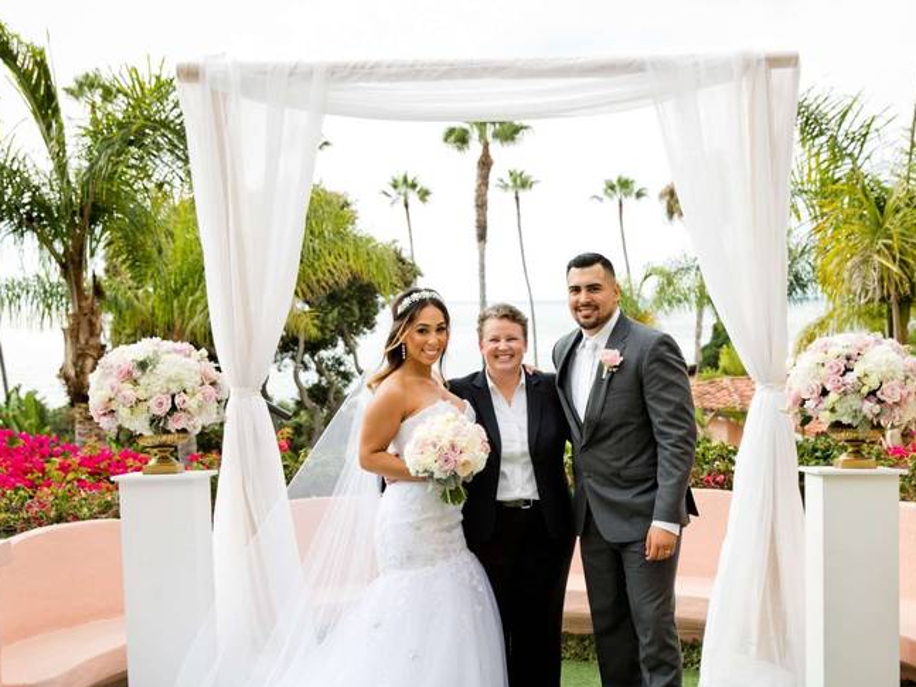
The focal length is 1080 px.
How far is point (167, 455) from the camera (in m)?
4.555
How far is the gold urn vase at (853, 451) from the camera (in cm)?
435.5
